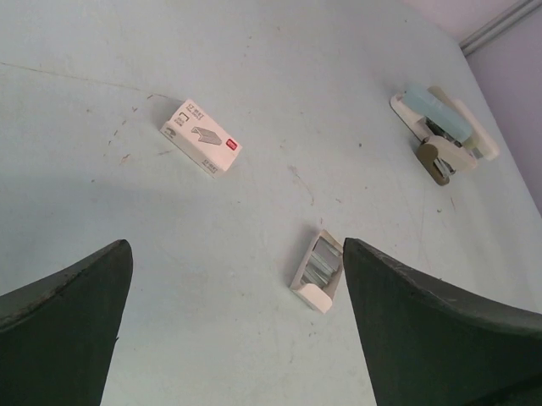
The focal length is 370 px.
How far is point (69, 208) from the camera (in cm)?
20.8
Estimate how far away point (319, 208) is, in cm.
32.8
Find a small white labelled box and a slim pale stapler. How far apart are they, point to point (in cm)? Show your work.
Small white labelled box: pixel (192, 130), depth ≈ 25.7 cm
Slim pale stapler: pixel (456, 141), depth ≈ 48.7 cm
Offset across the image ≈ 32.7 cm
Depth offset = 48.7 - 25.7 = 23.0 cm
Straight-line distance = sqrt(offset across the image^2 + depth offset^2) = sqrt(32.7^2 + 23.0^2) = 40.0 cm
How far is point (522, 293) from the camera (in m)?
0.49
